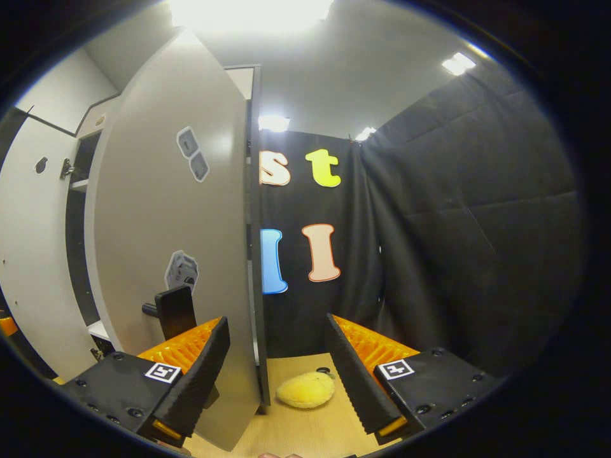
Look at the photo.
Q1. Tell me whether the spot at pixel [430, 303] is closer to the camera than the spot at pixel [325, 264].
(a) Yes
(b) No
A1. a

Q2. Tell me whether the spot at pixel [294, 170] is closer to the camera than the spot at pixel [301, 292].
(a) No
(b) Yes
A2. a

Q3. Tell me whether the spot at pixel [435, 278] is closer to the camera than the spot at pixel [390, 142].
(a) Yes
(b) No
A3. a

